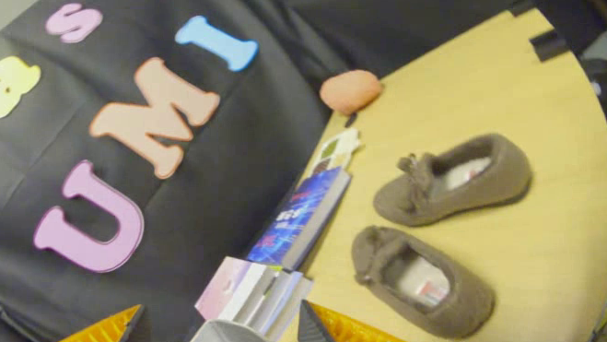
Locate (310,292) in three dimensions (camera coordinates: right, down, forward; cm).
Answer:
(2.3, 24.8, 50.5)

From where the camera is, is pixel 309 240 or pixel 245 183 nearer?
pixel 309 240

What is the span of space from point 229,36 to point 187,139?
1.707 ft

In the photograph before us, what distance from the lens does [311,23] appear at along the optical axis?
1.19 metres

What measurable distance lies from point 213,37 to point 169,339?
4.021 ft

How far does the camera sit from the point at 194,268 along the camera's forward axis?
0.82m

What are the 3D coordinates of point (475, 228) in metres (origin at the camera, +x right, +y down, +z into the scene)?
(0.219, 0.073, 0.326)

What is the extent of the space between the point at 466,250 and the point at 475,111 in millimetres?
276

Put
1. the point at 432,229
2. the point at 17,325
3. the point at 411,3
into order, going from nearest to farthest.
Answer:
the point at 432,229 → the point at 17,325 → the point at 411,3

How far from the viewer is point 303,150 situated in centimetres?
106.6

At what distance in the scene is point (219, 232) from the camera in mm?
875

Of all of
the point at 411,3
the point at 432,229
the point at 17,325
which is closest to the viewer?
the point at 432,229

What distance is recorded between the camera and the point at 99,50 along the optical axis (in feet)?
2.55

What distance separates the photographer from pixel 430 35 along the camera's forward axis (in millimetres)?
1013

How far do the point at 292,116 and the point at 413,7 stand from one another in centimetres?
71.3

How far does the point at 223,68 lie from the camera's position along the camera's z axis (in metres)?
0.99

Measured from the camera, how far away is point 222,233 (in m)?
0.88

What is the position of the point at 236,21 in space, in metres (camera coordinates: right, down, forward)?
(-0.227, -0.693, 1.058)

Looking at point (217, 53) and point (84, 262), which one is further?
point (217, 53)

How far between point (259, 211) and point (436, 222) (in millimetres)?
651

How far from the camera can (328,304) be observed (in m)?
0.45

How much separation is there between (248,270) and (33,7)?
1353 millimetres

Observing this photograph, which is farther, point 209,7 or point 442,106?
point 209,7
